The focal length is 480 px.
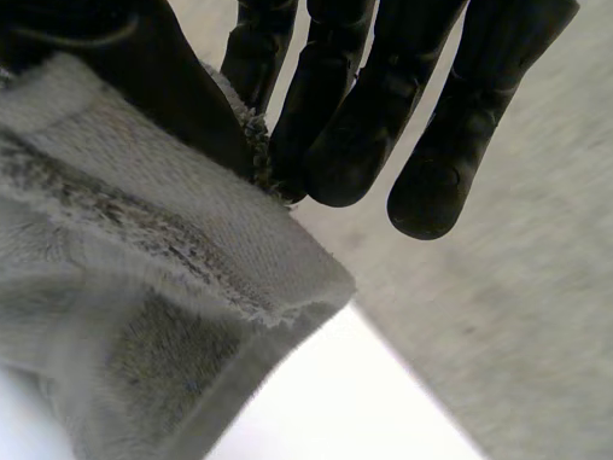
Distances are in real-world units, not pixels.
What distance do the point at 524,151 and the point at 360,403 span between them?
0.365m

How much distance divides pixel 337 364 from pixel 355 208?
23.9 centimetres

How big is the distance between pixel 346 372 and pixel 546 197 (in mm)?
322

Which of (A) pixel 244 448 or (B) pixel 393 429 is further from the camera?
(B) pixel 393 429

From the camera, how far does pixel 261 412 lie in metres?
0.450

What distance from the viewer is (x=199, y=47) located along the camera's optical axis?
2.744 feet

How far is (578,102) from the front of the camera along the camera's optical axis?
0.569m

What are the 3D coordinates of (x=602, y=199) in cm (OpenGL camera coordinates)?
(33.9, 3.4, -56.6)

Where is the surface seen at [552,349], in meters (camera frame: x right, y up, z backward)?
(0.304, -0.149, -0.605)

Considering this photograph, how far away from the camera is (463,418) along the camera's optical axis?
0.666 meters

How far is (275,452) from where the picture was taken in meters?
0.423

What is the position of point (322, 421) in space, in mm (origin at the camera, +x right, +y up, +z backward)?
(17, -200, -493)

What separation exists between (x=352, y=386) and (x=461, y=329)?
0.602ft

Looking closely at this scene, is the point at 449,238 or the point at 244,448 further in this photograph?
the point at 449,238

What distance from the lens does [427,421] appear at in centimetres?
62.7

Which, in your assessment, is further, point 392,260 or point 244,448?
point 392,260

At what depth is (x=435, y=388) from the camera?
0.682m

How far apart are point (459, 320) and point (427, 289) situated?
2.30 inches

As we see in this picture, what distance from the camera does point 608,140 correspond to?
1.833 feet

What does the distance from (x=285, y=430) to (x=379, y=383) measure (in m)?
0.203

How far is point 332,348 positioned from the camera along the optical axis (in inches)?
24.05
